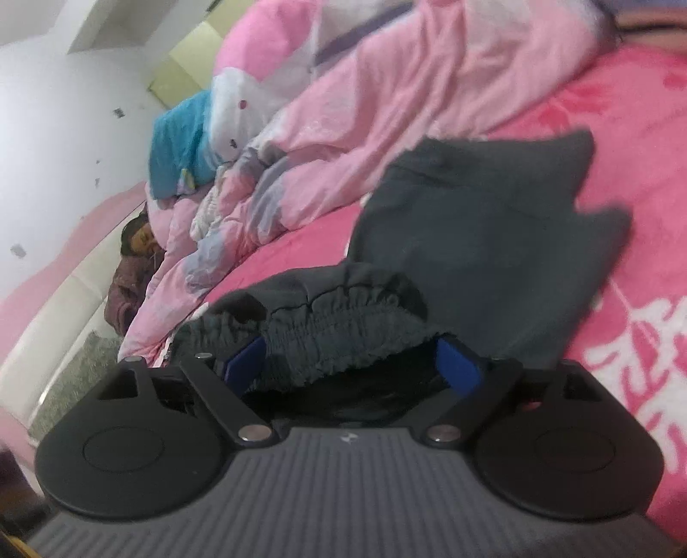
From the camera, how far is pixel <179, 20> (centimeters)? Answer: 169.5 cm
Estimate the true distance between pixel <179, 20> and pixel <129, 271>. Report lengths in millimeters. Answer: 2165 mm
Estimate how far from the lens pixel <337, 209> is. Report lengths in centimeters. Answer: 48.7 cm
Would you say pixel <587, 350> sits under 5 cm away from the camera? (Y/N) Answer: N
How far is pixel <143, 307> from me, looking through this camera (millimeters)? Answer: 712 mm
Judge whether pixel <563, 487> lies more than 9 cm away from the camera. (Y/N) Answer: N
